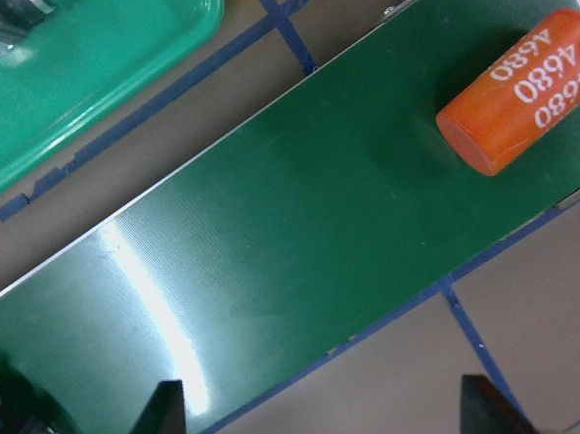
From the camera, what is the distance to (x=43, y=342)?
0.280 metres

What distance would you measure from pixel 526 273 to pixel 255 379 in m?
0.235

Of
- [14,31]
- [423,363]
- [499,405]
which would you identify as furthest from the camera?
[423,363]

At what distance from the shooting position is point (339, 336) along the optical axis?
289 mm

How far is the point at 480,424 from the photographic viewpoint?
0.424 ft

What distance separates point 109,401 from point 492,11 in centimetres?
33.0

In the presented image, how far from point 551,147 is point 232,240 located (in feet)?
0.654

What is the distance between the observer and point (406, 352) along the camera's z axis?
1.236 feet

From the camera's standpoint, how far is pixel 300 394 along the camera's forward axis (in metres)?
0.378

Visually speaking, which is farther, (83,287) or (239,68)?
(239,68)

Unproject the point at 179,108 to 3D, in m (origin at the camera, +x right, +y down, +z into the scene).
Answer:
(-0.079, -0.078, 0.325)

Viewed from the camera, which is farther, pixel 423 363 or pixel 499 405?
pixel 423 363

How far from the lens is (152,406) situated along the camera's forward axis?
0.413ft

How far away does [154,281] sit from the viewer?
27.6 cm

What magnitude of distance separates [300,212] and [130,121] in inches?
5.74

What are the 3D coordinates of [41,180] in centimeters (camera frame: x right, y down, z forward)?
(-18.0, -2.7, 32.8)

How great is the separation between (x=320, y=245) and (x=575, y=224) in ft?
0.742

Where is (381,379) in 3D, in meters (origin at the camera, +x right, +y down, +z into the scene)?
(0.077, 0.137, 0.381)

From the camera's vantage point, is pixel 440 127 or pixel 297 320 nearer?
pixel 440 127

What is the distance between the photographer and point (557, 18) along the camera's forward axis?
0.243 meters

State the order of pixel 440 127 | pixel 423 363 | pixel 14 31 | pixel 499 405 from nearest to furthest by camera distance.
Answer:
pixel 499 405
pixel 440 127
pixel 14 31
pixel 423 363

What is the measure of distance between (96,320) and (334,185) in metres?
0.168

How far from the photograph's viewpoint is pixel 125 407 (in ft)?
0.956
